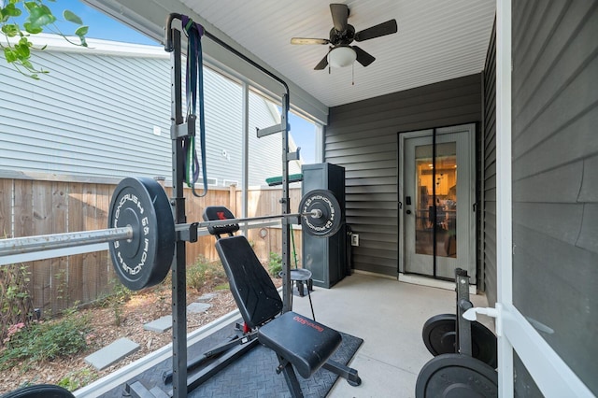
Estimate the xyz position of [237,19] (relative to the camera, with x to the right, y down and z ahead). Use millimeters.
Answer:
(-611, -1796, 2418)

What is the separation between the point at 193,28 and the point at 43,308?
2051mm

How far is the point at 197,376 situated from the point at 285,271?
97 centimetres

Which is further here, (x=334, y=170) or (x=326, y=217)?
(x=334, y=170)

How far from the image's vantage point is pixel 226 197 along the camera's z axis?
2.99m

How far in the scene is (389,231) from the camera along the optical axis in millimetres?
3898

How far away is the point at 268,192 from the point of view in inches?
141

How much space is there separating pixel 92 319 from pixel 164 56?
2.43 m

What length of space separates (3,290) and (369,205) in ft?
13.1

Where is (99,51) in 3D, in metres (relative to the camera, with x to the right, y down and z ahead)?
(-1.63, -1.20, 1.97)

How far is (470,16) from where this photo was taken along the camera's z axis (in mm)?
2354

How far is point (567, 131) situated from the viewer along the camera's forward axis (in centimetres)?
65

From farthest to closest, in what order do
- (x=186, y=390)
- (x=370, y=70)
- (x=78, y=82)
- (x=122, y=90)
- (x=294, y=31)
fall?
1. (x=370, y=70)
2. (x=294, y=31)
3. (x=122, y=90)
4. (x=78, y=82)
5. (x=186, y=390)

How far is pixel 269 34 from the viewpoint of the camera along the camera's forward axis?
2617 mm

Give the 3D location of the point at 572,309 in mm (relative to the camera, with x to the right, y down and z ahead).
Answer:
(710, 288, 629)

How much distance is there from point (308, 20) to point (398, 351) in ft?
10.5

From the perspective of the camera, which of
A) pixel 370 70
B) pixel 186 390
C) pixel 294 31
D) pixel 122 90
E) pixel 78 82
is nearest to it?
pixel 186 390

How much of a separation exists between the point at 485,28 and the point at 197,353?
4.19 metres

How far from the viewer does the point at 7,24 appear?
43.5 inches

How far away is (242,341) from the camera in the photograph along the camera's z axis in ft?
6.74

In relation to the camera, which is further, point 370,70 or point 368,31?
point 370,70

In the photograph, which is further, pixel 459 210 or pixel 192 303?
pixel 459 210

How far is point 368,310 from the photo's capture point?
9.23 feet
